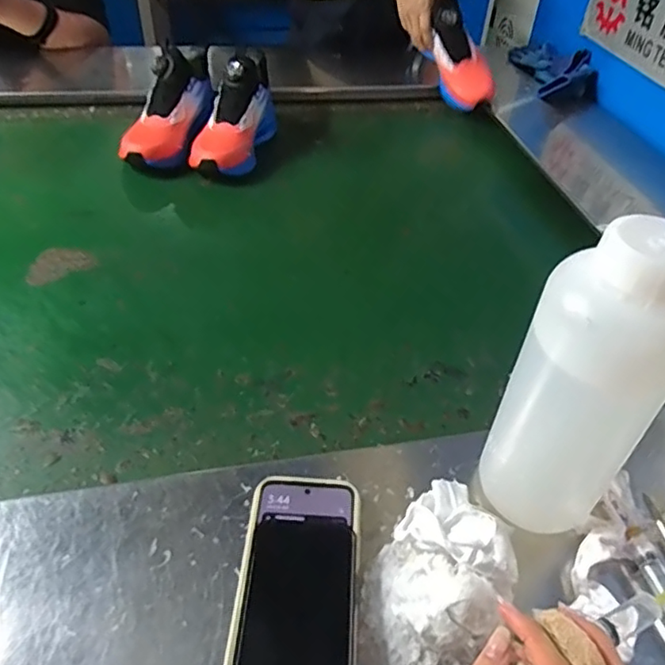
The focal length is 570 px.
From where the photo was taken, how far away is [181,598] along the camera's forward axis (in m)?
0.41

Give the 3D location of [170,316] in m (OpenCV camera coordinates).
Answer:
(-0.181, -0.018, 0.650)

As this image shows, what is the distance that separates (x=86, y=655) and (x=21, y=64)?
108.5cm

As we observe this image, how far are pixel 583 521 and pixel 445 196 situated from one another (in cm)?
79.5

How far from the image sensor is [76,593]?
0.41m

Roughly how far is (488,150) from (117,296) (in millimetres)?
734

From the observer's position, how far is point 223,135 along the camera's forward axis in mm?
859

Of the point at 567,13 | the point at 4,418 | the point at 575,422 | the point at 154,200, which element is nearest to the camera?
the point at 575,422

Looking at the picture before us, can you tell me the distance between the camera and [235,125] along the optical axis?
0.87 m

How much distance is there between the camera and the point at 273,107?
3.327 feet

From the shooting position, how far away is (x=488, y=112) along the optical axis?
1.02 metres

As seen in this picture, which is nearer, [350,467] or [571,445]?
[571,445]

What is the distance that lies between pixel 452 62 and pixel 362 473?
32.80 inches

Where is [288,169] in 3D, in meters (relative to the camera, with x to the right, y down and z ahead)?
(-0.070, -0.264, 0.917)

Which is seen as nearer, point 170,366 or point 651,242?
point 651,242

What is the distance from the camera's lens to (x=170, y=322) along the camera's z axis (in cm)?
64.4

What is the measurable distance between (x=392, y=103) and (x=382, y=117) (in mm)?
35

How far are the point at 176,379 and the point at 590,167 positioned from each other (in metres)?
0.94

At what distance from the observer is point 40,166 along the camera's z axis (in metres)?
0.88

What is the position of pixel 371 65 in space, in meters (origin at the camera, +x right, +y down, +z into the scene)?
(0.088, -0.604, 1.270)

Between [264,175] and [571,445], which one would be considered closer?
[571,445]

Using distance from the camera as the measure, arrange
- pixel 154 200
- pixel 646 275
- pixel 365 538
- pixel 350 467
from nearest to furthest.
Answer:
pixel 646 275 < pixel 365 538 < pixel 350 467 < pixel 154 200

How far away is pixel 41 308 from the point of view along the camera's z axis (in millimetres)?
646
